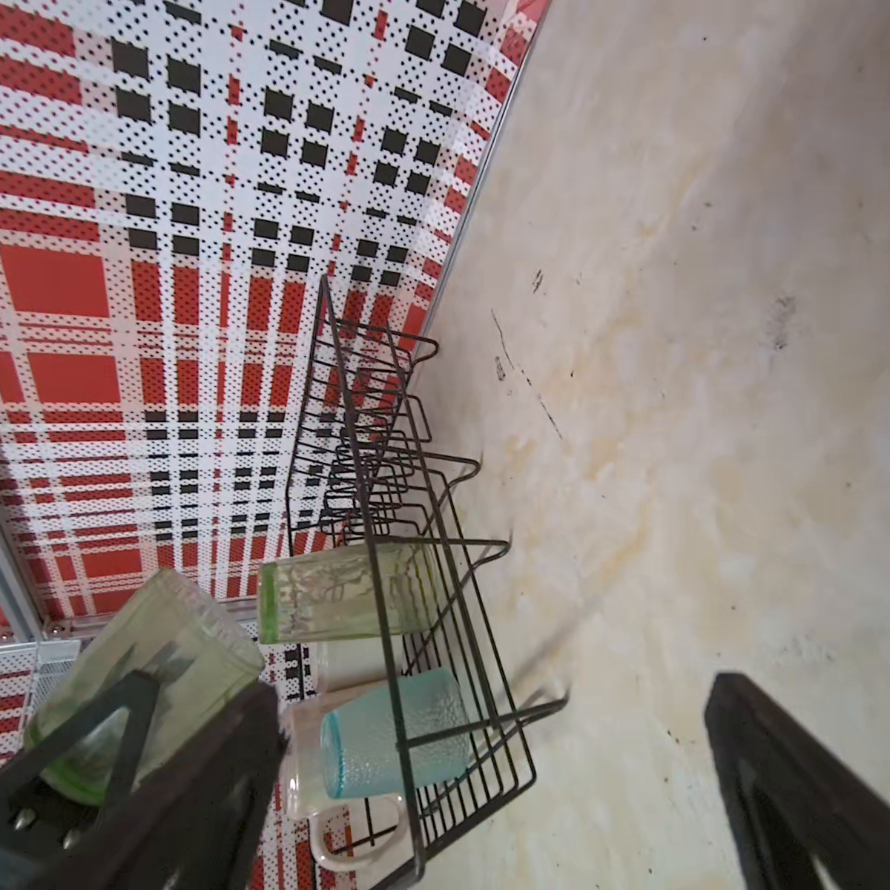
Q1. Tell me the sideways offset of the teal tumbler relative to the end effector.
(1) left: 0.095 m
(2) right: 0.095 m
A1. (1)

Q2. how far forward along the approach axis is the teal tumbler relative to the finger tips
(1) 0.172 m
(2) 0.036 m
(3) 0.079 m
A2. (1)

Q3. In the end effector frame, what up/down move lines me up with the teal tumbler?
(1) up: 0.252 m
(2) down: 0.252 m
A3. (2)

